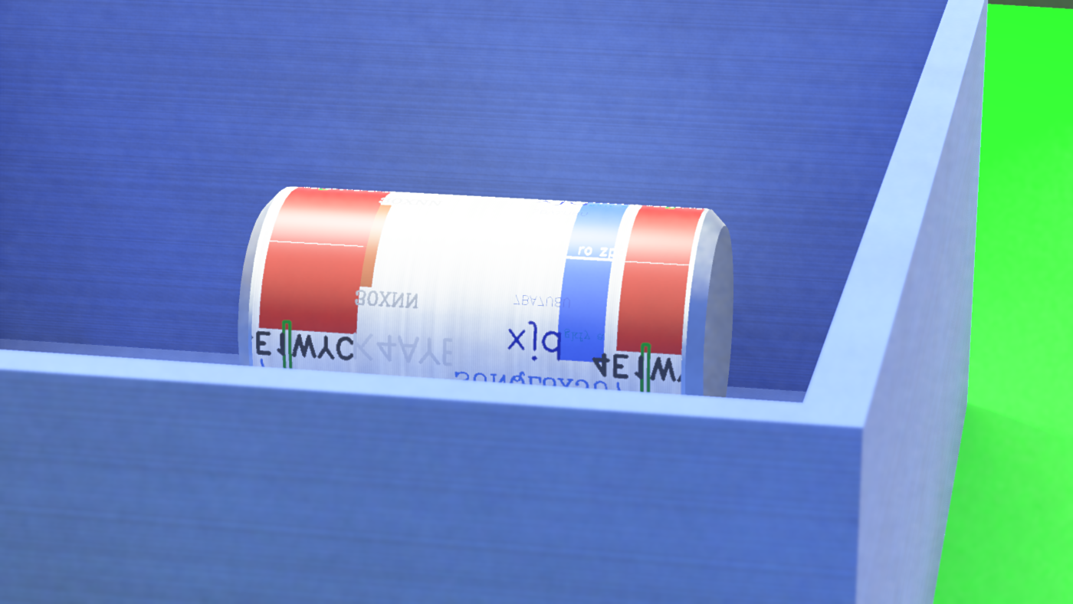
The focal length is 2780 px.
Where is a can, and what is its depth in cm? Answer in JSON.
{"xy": [490, 290], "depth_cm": 70.6}
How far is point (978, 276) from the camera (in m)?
0.928
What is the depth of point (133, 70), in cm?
80.7
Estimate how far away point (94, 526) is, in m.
0.410
